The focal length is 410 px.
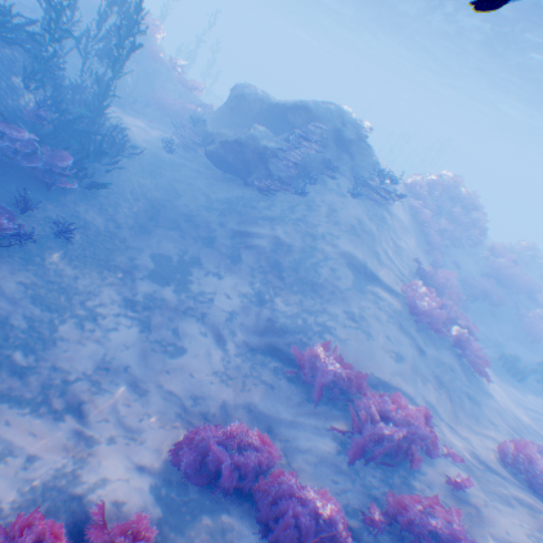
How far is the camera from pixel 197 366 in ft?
27.9

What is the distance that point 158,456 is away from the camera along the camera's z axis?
670 centimetres

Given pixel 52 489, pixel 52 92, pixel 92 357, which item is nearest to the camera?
pixel 52 489

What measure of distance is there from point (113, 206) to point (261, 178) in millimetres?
5088

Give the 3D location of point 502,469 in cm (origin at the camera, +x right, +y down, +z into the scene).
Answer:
(462, 392, 948)

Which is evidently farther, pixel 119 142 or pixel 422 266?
pixel 422 266

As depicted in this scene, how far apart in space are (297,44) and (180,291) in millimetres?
77215

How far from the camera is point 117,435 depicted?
676cm

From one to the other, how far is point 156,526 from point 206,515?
899 mm

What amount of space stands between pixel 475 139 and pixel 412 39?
5144 cm

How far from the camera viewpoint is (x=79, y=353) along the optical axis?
7563 mm

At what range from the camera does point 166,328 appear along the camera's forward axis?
8.83m

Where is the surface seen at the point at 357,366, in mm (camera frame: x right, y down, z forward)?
(1898, 2090, 10039)

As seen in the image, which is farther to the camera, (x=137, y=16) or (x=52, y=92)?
(x=52, y=92)

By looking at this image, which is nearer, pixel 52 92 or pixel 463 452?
pixel 463 452

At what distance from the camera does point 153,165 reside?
13305mm

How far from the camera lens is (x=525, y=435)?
12108 millimetres

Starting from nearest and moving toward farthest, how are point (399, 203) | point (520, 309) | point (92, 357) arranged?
point (92, 357) → point (399, 203) → point (520, 309)

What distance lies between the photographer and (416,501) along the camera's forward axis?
6.97 meters

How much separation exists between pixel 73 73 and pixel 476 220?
20.8 m

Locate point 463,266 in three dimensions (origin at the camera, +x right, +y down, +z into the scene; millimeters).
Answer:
(8731, -359, 20021)

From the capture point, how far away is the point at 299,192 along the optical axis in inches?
513

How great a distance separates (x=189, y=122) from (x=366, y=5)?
72.0ft
